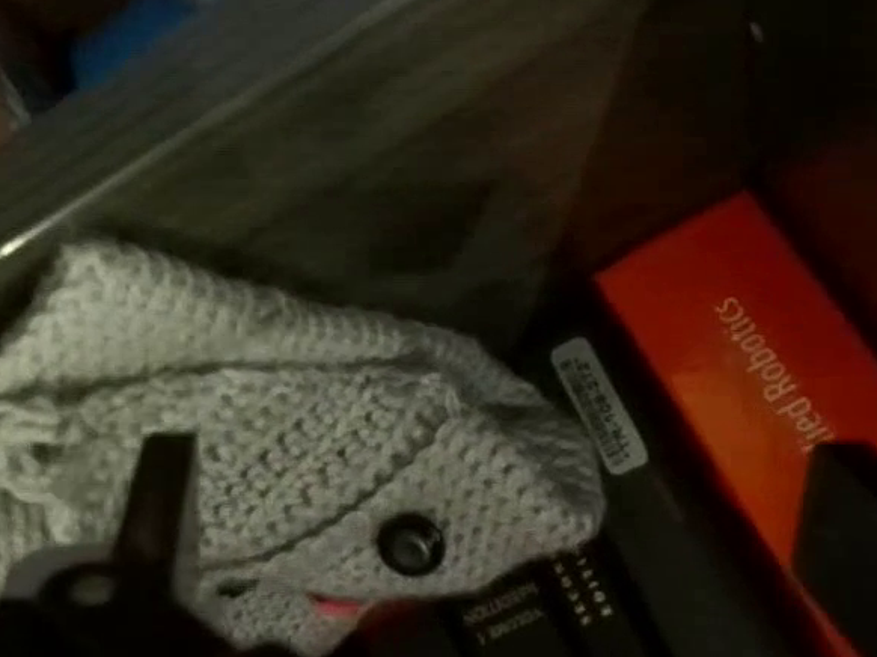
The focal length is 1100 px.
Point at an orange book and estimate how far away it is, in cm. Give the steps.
Pixel: (769, 369)
Endpoints: (717, 478), (875, 359)
Span in the image = √((875 - 717)² + (478 - 359)²) = 198 px
True span ≈ 5.0 cm
Depth = focal length × true span / span in the image = 1100 × 5.0 / 198 = 27.8 cm
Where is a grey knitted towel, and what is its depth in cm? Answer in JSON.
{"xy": [366, 425], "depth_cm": 27.6}
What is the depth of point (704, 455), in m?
0.299
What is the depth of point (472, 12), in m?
0.206
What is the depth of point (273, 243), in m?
0.244
